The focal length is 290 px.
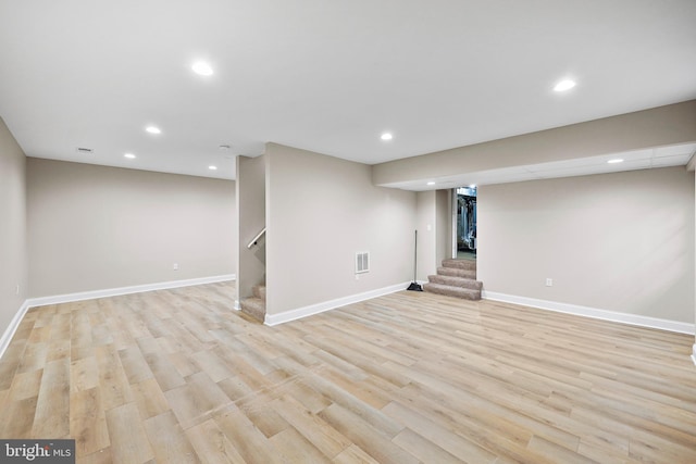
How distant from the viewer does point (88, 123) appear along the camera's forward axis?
3.41 m

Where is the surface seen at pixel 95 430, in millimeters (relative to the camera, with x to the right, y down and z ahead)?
(-1740, 1369, 2010)

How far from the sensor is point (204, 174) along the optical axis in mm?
6785

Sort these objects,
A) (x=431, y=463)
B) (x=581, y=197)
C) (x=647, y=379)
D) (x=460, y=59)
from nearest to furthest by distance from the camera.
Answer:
(x=431, y=463), (x=460, y=59), (x=647, y=379), (x=581, y=197)

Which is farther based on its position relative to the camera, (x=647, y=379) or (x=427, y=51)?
(x=647, y=379)

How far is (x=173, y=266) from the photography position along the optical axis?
21.7 ft

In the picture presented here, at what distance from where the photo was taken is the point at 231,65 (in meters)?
2.19

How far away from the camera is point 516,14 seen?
1662mm

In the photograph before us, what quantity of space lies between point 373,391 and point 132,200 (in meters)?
6.24

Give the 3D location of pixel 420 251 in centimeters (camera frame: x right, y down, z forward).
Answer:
(169, 46, 681)

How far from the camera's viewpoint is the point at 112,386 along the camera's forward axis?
258 cm

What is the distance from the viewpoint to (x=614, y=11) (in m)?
1.64

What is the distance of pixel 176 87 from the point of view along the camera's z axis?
252 cm

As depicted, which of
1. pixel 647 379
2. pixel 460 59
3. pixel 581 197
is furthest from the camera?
pixel 581 197

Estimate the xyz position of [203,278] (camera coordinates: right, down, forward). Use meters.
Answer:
(-3.48, 1.13, 7.05)

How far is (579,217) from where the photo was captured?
4664 millimetres

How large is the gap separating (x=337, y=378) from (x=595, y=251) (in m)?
4.45

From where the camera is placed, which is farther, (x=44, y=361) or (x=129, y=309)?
(x=129, y=309)

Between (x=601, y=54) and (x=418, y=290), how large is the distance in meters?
5.01

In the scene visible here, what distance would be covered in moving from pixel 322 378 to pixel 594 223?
15.4ft

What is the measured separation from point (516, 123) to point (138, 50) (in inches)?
144

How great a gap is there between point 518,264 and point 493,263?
43 centimetres

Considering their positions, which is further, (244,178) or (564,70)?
(244,178)
